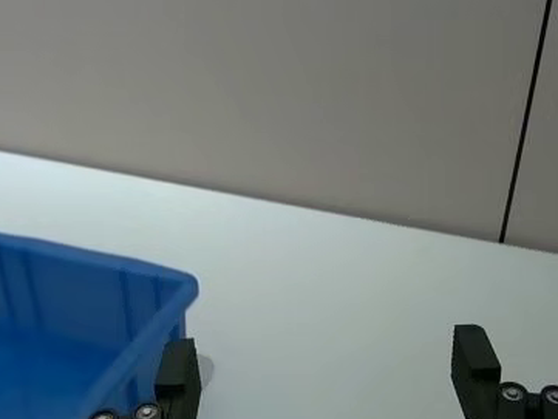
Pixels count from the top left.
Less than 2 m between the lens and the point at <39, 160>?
yes

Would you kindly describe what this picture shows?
A blue plastic bin sits on a white surface at the lower left, with two dark gripper fingers at the bottom edge and a grey panelled backdrop with a thin black line behind.

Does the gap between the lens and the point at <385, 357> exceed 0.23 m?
yes

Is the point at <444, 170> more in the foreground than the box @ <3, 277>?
no

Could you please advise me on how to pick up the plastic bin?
Grip it firmly by its rim and lift it slowly, keeping it level.

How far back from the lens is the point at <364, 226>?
0.576 m

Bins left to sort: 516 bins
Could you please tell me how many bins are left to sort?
516 bins

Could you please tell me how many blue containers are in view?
Just one.

